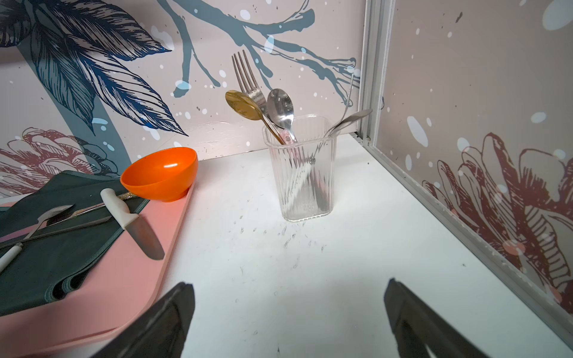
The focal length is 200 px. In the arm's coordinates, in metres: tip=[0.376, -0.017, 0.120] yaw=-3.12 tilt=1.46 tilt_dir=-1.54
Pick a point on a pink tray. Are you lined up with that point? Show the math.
Pink tray: at (116, 294)
Spot straight below the gripper: below the picture
Offset right in the picture ≈ -0.198 m
Offset up in the picture ≈ 0.065 m
Picture right, in the arm's axes = (cos(yaw), sin(yaw)) = (cos(-3.12), sin(-3.12)) = (-1.000, -0.022)
Picture up, in the arm's axes = (-sin(yaw), cos(yaw)) = (0.022, -1.000)
Move = offset right × picture right + offset up × picture up = -0.198 × (-1.000, -0.022) + 0.065 × (0.022, -1.000) = (0.199, -0.061) m
Goal = tip + move = (0.376, -0.017) + (0.199, -0.061) = (0.575, -0.078) m
Distance to move = √(0.199² + (-0.061)²) = 0.208 m
Lined up (within 0.02 m)? 0.208 ≥ 0.02, so no
